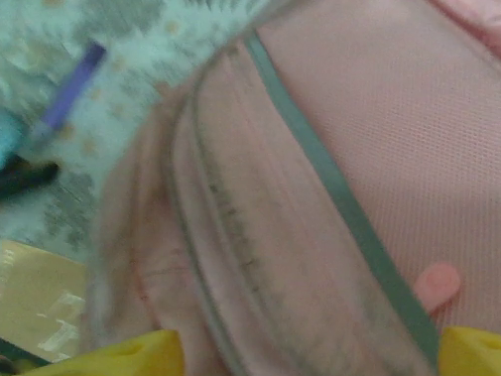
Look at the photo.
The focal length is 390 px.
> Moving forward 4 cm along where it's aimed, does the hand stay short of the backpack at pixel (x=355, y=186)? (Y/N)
Y
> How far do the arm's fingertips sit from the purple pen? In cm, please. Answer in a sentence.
The purple pen sits 37 cm from the gripper's fingertips.
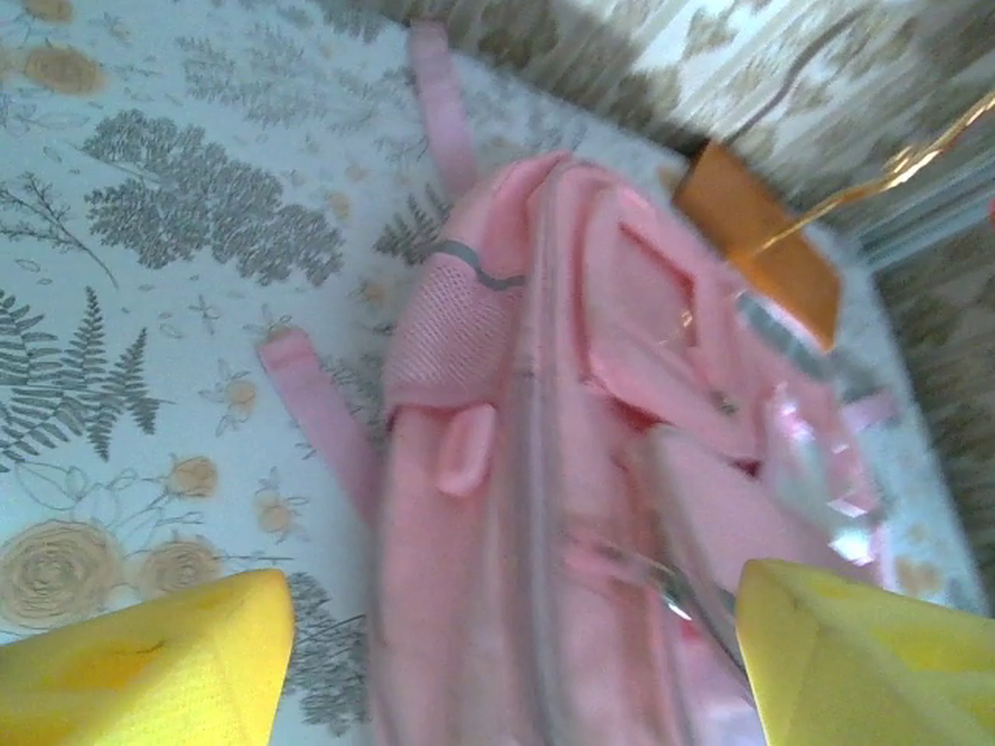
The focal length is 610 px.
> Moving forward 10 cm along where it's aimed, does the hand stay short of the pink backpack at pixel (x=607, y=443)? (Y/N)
Y
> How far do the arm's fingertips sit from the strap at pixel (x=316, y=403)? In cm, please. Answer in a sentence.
The strap at pixel (x=316, y=403) sits 23 cm from the gripper's fingertips.
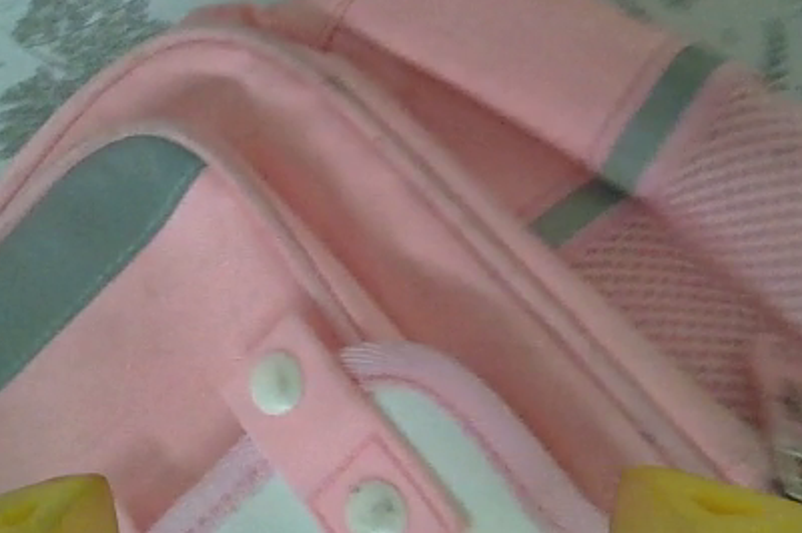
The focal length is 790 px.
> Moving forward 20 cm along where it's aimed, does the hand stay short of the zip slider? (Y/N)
N
